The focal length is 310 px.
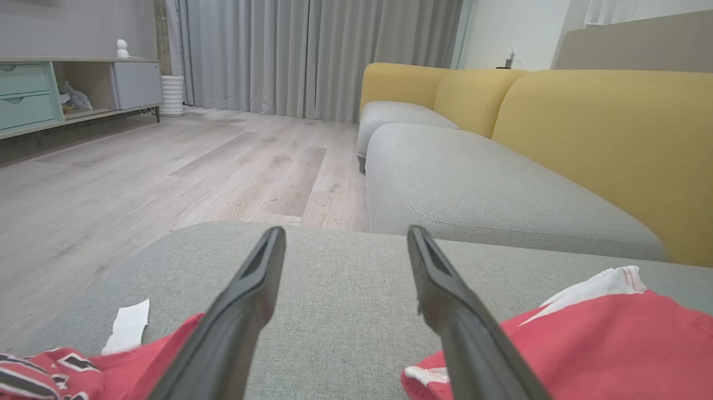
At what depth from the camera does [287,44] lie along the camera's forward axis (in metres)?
3.415

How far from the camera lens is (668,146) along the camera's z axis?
27.20 inches

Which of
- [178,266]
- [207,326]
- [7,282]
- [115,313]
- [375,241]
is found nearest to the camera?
[207,326]

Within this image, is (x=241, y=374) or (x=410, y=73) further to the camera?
(x=410, y=73)

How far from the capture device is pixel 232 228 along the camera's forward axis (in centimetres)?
41.1

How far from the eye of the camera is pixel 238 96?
3.601 meters

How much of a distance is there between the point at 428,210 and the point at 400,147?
47.7cm

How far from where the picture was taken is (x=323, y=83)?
140.49 inches

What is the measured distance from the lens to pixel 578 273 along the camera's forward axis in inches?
14.42

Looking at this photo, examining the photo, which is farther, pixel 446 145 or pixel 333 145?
pixel 333 145

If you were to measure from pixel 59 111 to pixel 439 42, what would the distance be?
133.68 inches

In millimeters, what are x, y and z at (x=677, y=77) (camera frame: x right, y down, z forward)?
(792, -304, 745)

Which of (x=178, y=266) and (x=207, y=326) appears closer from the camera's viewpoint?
(x=207, y=326)

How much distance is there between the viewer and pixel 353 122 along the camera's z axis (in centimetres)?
373.9

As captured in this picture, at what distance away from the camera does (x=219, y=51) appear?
3420mm

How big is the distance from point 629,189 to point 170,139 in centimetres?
247.5

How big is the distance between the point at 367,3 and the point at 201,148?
7.988ft

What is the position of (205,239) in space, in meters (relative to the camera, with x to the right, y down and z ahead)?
(-0.187, 0.049, 0.372)

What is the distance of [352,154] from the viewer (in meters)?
2.298

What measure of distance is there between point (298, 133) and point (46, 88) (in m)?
1.694

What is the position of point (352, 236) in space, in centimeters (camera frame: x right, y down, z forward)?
(-0.5, 5.1, 41.6)

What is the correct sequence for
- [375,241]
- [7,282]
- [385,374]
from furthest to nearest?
[7,282] > [375,241] > [385,374]

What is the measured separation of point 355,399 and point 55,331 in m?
0.251
